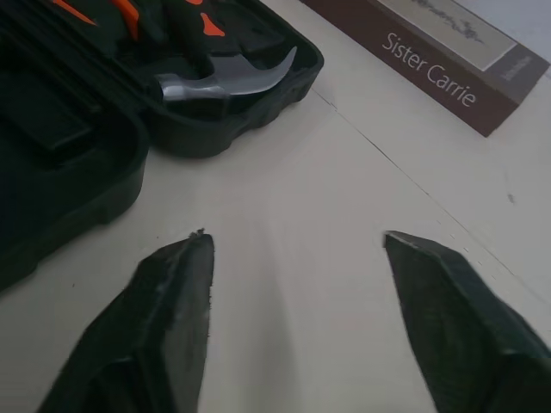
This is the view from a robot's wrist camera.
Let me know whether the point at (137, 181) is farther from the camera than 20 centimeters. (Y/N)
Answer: N
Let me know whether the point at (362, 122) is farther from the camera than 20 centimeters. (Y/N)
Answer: Y
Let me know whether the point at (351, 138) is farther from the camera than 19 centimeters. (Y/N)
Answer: Y
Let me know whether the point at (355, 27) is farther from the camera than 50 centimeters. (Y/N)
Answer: N
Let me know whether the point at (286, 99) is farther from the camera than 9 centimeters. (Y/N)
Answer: Y
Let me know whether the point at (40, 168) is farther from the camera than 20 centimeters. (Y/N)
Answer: N
